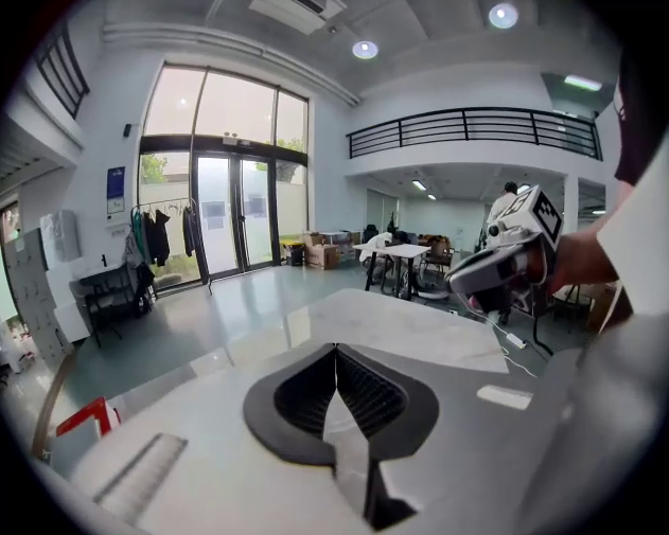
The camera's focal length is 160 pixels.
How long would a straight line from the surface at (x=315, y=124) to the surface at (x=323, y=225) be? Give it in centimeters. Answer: Approx. 264.4 cm.
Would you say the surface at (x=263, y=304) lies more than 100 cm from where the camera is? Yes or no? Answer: Yes.
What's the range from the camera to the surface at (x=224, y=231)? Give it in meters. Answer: Approx. 2.681 m.
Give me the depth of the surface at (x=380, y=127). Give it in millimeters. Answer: Approx. 3314 mm.
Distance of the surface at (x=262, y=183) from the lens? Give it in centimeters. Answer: Approx. 301.2 cm.
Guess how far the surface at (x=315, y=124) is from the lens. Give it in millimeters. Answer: Approx. 3164 mm.
